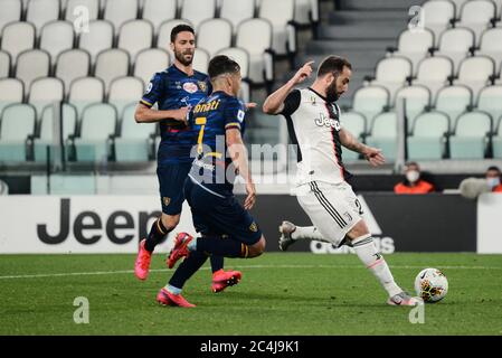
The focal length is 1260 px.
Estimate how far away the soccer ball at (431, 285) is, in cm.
960.2
